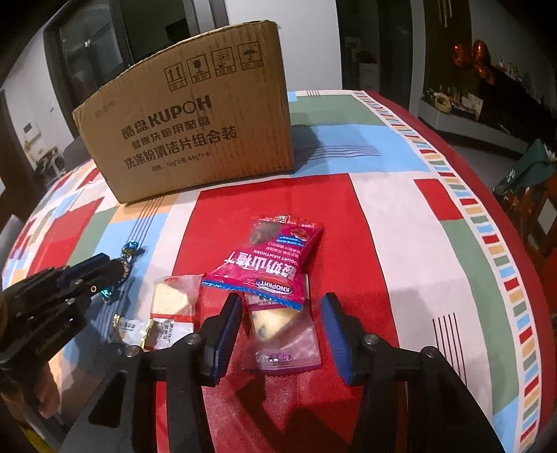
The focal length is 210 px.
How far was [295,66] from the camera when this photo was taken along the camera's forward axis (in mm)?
928

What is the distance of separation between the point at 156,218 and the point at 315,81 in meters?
1.256

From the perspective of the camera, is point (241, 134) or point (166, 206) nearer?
point (241, 134)

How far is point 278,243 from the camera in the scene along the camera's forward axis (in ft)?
0.422

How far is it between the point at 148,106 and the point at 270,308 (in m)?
0.196

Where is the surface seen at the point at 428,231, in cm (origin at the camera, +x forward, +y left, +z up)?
(14.8, -12.1, 0.7)

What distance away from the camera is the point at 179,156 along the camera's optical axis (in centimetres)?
18.6

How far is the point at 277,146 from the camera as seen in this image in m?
0.186

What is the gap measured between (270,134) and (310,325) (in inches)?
6.18

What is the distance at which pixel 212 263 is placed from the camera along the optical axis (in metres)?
0.157

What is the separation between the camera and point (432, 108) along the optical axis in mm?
1359

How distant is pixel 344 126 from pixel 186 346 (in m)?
0.328

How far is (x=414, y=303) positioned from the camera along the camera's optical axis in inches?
4.55

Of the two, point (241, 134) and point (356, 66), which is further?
point (356, 66)

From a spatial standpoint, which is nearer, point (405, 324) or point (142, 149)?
point (405, 324)

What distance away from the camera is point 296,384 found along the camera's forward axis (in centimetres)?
9.8

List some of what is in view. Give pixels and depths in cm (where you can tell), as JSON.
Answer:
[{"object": "pink hawthorn packet", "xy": [272, 258], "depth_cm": 12.1}, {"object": "clear cake packet", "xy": [282, 335]}]

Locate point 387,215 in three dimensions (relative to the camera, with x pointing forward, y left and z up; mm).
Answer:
(164, -88, 21)
